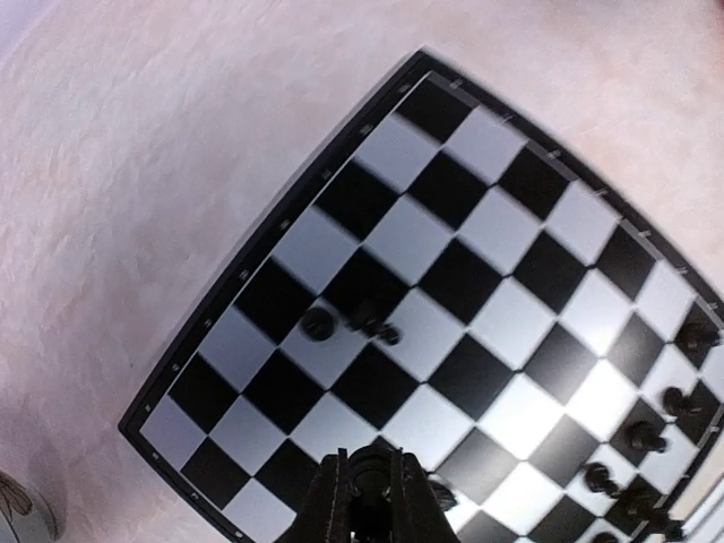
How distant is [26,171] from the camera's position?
0.795 ft

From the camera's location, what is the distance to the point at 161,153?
0.741 ft

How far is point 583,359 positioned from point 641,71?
0.197 m

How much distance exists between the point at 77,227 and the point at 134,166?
6.1 centimetres

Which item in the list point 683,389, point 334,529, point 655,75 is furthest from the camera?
point 655,75

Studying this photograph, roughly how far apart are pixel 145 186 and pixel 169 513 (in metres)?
0.208

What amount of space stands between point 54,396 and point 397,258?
0.256 metres

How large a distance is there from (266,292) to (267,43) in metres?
0.164

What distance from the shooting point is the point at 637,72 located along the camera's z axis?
20.0cm

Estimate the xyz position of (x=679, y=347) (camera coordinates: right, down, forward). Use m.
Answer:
(0.169, 0.041, 0.165)

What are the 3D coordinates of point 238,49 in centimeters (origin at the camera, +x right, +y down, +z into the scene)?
(-8.3, -14.8, 22.9)

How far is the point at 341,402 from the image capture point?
0.593 ft

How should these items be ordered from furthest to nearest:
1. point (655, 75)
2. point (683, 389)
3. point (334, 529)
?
point (655, 75)
point (683, 389)
point (334, 529)

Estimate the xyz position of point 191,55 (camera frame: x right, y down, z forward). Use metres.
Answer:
(-0.120, -0.150, 0.233)

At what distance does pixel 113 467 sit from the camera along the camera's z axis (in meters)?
0.206

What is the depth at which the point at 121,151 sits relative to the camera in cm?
23.0

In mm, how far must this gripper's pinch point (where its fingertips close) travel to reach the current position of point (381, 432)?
87

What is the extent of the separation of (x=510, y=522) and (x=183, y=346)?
19.1 cm

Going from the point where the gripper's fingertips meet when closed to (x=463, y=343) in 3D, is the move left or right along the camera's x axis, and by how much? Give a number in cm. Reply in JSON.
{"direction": "right", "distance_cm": 4.5}

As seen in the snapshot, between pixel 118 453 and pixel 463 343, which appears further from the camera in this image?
pixel 118 453

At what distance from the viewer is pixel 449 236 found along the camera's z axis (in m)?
0.184

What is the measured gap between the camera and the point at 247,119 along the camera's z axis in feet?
0.727

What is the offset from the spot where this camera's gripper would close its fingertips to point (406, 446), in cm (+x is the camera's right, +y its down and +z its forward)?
(1.9, 3.1, 8.1)

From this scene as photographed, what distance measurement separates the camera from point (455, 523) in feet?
0.550

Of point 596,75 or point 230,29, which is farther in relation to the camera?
point 230,29

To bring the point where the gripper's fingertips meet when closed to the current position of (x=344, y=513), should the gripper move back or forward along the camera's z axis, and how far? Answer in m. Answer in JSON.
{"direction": "back", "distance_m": 0.026}

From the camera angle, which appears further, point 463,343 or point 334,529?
point 463,343
